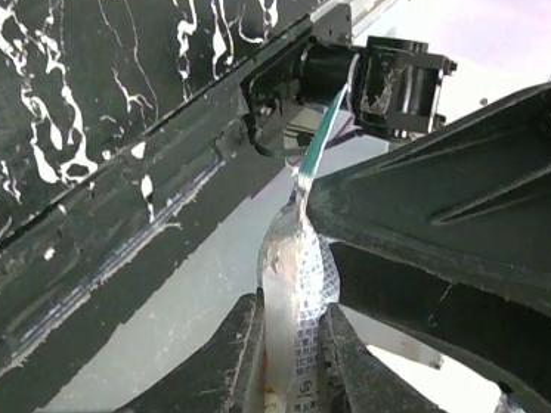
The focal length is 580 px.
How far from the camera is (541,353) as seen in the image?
0.18m

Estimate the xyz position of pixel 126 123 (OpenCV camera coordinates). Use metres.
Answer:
(-0.099, -0.055, 0.391)

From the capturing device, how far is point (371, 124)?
51.7 cm

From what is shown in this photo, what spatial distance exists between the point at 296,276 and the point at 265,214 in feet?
1.51

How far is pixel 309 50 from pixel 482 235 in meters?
0.43

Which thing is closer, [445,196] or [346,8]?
[445,196]

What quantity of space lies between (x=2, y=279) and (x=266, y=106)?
0.911ft

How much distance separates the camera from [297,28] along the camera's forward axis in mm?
551

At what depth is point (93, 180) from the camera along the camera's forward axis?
38.3cm

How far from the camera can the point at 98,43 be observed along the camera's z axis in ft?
1.17

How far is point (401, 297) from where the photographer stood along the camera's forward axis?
0.634ft

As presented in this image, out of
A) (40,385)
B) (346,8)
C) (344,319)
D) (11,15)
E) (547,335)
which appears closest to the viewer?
(344,319)

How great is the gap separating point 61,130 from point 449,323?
257 millimetres

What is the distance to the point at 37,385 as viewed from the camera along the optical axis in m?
0.38

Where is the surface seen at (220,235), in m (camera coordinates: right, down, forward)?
(-0.049, 0.026, 0.528)

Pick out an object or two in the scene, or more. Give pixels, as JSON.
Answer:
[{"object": "flat clear packet", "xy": [299, 292]}]

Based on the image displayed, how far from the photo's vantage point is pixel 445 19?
77.2 centimetres

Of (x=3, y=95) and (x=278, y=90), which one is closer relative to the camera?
(x=3, y=95)
